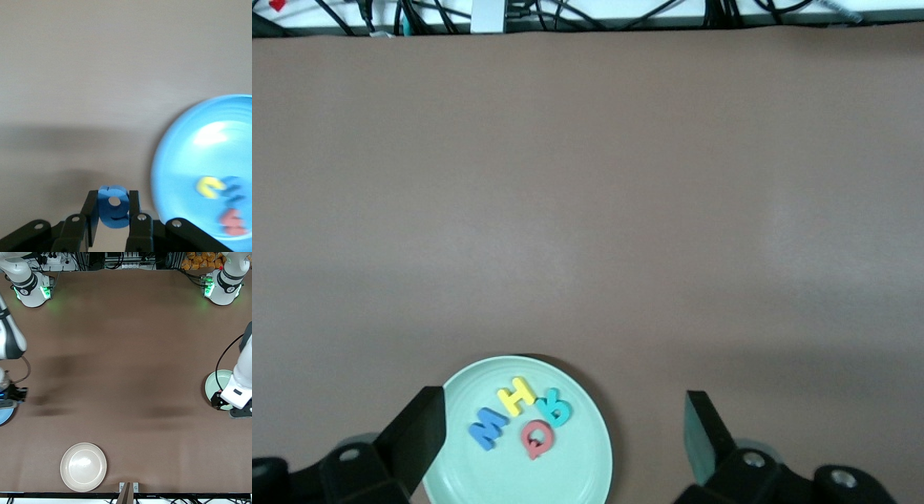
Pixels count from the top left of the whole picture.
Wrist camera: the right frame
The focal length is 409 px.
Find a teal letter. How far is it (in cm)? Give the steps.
Position in the image: (554, 405)
Opposite edges: (546, 396), (566, 421)
Size in pixels = √((566 - 546)² + (421 - 396)²) = 32 px
Actual size ≈ 3.2 cm
Depth = focal length × actual size / size in pixels = 409 × 3.2 / 32 = 40.9 cm
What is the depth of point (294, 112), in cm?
48.4
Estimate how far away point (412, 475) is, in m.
0.122
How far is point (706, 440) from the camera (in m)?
0.119
